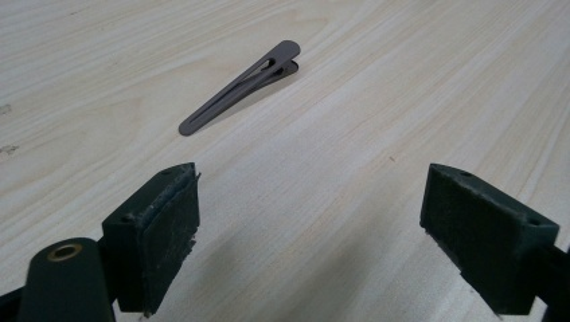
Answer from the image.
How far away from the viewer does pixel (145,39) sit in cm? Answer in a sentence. The z-distance from the camera to pixel (145,39) is 17.9 centimetres.
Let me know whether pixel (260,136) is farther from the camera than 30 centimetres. No.
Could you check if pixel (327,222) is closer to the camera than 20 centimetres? Yes.
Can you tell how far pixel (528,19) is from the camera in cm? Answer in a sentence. The depth of pixel (528,19) is 21.8 centimetres.
